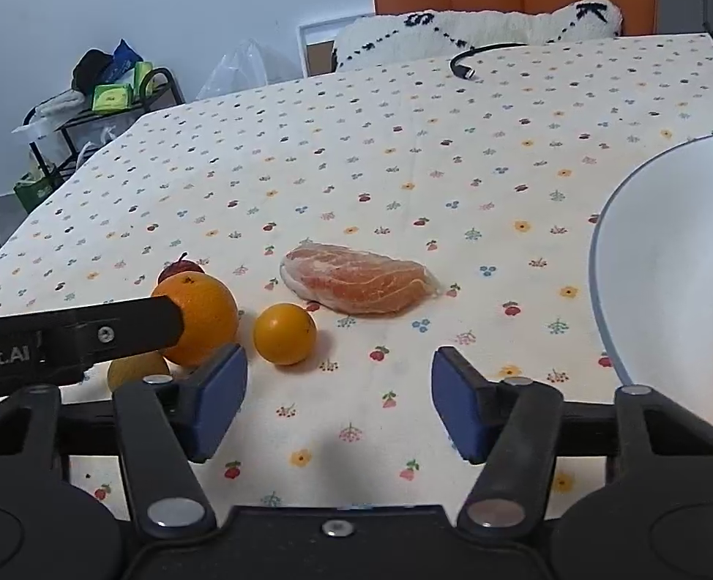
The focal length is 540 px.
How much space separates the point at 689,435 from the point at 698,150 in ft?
0.601

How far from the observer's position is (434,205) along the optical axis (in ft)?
0.937

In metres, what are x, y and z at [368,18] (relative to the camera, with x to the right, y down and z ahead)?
(0.022, -0.445, 0.823)

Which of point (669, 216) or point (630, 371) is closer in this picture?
point (630, 371)

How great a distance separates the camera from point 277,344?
211mm

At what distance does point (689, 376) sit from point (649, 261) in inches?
1.87

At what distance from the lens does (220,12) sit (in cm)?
159.3

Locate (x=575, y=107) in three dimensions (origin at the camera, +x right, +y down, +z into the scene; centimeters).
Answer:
(14.9, -12.0, 33.4)

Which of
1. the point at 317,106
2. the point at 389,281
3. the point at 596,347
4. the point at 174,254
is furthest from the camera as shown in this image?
the point at 317,106

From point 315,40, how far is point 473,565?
5.719ft

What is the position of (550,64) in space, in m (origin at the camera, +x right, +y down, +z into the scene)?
(0.161, -0.180, 0.400)

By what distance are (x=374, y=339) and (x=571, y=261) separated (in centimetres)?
9.3

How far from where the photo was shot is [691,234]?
196 millimetres

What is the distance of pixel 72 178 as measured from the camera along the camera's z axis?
449 millimetres

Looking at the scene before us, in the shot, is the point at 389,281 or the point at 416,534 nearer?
the point at 416,534

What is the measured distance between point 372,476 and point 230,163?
279 mm

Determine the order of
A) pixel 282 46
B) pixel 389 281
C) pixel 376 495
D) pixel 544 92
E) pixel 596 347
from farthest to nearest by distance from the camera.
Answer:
1. pixel 282 46
2. pixel 544 92
3. pixel 389 281
4. pixel 596 347
5. pixel 376 495

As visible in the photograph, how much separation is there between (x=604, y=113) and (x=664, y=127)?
0.047 m

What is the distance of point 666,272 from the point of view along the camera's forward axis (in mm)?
187

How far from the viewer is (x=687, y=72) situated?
1.123 ft

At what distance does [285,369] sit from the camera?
22.1 cm

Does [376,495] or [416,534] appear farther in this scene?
[376,495]

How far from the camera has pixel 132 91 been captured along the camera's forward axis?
64.49 inches
